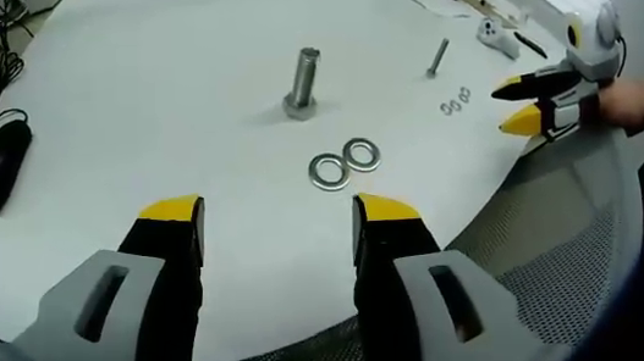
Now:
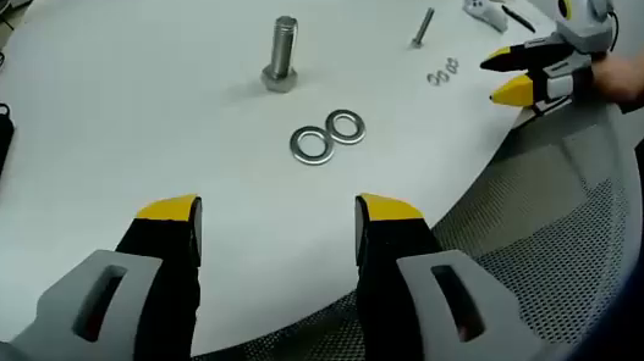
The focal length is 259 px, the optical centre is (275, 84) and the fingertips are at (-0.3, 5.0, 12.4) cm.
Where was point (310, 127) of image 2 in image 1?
[328, 155]
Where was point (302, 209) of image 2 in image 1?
[316, 232]
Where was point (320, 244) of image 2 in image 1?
[327, 263]
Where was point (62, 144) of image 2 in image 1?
[79, 153]
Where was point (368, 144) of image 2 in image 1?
[383, 172]
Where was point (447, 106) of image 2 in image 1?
[459, 136]
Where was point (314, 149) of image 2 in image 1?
[332, 175]
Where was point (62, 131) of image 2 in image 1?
[80, 141]
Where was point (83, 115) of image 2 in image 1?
[102, 127]
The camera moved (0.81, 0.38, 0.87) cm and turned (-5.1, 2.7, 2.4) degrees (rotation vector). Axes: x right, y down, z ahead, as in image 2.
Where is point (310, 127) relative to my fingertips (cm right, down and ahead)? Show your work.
In image 1: (328, 155)
Lens distortion: small
Corrected for the turn = (328, 155) rotated by (5.1, -2.7, -2.4) degrees = (317, 128)
Parallax in x = 317 - 310 = 7 px, too small to triangulate
Depth by eye ≈ 21.7 cm
Right of the camera = (x - centre x) · depth / focal length = (310 - 275) · 21.7 / 259 = 2.9 cm
Down from the camera = (y - centre y) · depth / focal length = (127 - 84) · 21.7 / 259 = 3.6 cm
From the fingertips = (right, down, depth) - fingertips = (2.9, 3.6, 21.7) - (-0.3, 5.0, 12.4) = (3.2, -1.4, 9.3) cm
Between the fingers? no
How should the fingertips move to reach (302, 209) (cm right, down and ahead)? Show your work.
In image 1: (316, 232)
Lens distortion: too large to triangulate
Depth by eye ≈ 16.6 cm
Right of the camera ≈ 1.9 cm
Down from the camera ≈ 8.8 cm
From the fingertips = (right, down, depth) - fingertips = (1.9, 8.8, 16.6) - (-0.3, 5.0, 12.4) = (2.2, 3.8, 4.2) cm
Between the fingers? no
